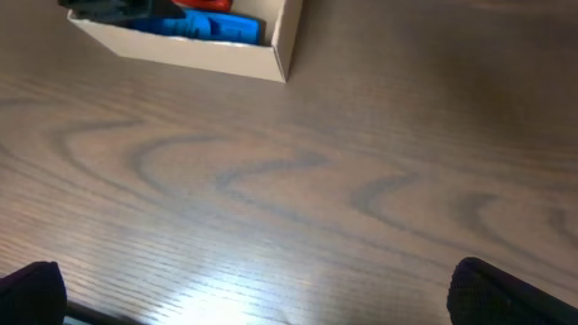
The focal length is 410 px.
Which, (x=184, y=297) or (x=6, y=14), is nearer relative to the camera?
(x=184, y=297)

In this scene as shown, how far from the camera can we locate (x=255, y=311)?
0.398 m

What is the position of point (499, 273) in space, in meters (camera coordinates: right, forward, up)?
(0.041, 0.086, -0.022)

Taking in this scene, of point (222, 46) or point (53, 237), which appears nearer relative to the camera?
point (222, 46)

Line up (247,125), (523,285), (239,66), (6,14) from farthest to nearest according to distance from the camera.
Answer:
1. (6,14)
2. (247,125)
3. (239,66)
4. (523,285)

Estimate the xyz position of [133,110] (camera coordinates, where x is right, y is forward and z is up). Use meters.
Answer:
(-0.169, 0.428, 0.056)

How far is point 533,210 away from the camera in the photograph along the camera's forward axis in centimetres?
39.1

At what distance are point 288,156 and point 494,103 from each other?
0.662 feet

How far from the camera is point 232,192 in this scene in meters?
0.411

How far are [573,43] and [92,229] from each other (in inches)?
20.04

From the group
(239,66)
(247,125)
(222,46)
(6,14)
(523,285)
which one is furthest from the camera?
(6,14)

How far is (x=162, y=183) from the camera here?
0.417 m

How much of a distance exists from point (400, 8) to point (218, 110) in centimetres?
21.3

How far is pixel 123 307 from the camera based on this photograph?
407mm

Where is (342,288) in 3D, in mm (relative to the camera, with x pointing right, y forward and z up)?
(49, 395, -117)

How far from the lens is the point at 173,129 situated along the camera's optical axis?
422mm

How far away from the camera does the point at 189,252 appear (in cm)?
40.8

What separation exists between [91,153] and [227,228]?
0.171 metres

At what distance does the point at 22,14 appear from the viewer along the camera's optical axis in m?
0.450

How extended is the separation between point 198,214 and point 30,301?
1.092 ft

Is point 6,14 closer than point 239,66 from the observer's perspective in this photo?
No

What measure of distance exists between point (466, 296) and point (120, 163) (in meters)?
0.397

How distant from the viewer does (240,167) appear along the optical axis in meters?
0.414
